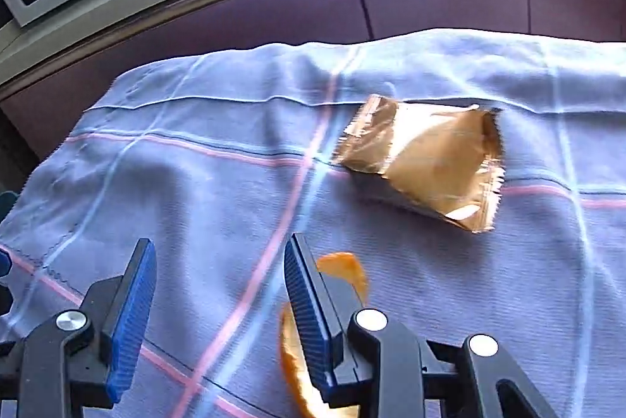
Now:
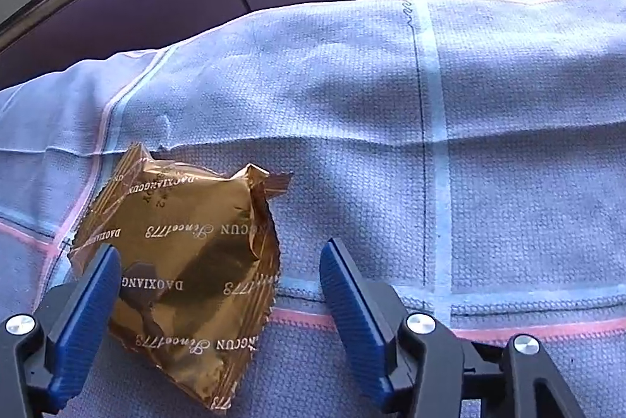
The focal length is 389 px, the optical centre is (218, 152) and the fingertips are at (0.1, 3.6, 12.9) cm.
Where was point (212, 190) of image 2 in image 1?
[462, 114]
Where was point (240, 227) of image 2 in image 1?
[483, 131]
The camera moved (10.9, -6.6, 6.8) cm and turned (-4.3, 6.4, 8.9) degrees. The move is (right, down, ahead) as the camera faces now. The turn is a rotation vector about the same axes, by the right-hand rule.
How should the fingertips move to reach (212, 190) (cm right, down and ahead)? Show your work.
Same point in image 1: (462, 114)
Lens distortion: too large to triangulate
Depth ~ 12.5 cm
Right of the camera = (x - centre x) * depth / focal length = (212 - 218) * 12.5 / 389 = -0.2 cm
Down from the camera = (y - centre y) * depth / focal length = (190 - 152) * 12.5 / 389 = 1.2 cm
From the fingertips = (right, down, depth) - fingertips = (-0.2, 1.2, 12.5) - (0.1, 3.6, 12.9) = (-0.3, -2.4, -0.4) cm
Between the fingers? no
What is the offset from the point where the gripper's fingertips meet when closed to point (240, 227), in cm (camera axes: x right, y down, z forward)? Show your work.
Same point in image 1: (483, 131)
Lens distortion: too large to triangulate
Depth ~ 11.7 cm
Right of the camera = (x - centre x) * depth / focal length = (240 - 218) * 11.7 / 389 = 0.7 cm
Down from the camera = (y - centre y) * depth / focal length = (227 - 152) * 11.7 / 389 = 2.3 cm
From the fingertips = (right, down, depth) - fingertips = (0.7, 2.3, 11.7) - (0.1, 3.6, 12.9) = (0.6, -1.3, -1.2) cm
Between the fingers? maybe
